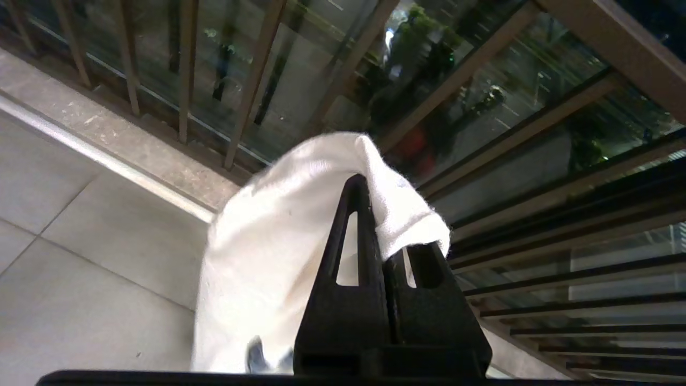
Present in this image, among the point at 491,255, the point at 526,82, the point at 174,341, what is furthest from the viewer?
the point at 174,341

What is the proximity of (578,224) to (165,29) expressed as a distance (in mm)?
860

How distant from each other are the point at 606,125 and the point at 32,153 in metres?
1.48

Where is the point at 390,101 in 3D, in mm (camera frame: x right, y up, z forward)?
(81, 167, 604)

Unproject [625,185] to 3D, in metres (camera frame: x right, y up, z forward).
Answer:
(0.455, 0.021, 0.557)

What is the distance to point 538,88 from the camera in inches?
18.68

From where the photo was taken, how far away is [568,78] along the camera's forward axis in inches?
17.57

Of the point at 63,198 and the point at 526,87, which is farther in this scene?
the point at 63,198

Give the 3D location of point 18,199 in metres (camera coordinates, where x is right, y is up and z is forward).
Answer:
(-0.978, -0.004, 1.040)

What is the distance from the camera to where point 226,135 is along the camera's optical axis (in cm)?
89.9

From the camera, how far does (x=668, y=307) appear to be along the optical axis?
0.72 metres

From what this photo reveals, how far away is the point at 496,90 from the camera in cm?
50.3

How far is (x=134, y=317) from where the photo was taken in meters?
1.04

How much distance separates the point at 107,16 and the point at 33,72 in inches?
14.33

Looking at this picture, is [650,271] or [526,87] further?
[650,271]

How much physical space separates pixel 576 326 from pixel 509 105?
789 mm

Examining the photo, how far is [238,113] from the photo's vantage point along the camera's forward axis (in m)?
0.78

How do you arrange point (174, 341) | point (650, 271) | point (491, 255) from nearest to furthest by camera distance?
point (650, 271), point (491, 255), point (174, 341)

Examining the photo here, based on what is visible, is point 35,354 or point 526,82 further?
point 35,354

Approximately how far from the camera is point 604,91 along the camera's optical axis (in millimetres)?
430

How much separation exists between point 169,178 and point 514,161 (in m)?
0.84

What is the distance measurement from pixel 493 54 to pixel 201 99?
63.5cm

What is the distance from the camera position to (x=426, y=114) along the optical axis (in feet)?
1.93
